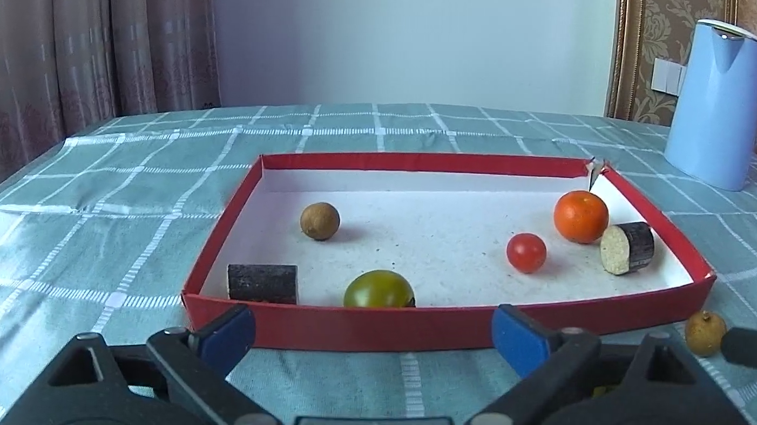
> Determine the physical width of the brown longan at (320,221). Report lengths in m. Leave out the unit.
0.027
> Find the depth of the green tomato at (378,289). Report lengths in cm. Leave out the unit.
18.8
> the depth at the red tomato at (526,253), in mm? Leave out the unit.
241
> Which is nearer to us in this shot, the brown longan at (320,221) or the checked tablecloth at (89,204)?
brown longan
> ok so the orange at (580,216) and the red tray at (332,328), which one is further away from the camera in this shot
orange
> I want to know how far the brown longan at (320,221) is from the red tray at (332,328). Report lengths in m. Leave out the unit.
0.099
